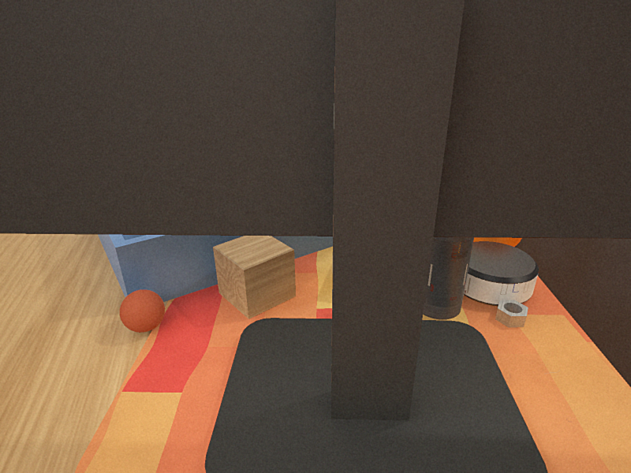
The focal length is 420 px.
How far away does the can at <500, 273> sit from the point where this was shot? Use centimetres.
42.3
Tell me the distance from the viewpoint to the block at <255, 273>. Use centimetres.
40.1
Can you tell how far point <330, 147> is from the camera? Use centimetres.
23.9
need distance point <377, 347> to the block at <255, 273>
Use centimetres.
16.7
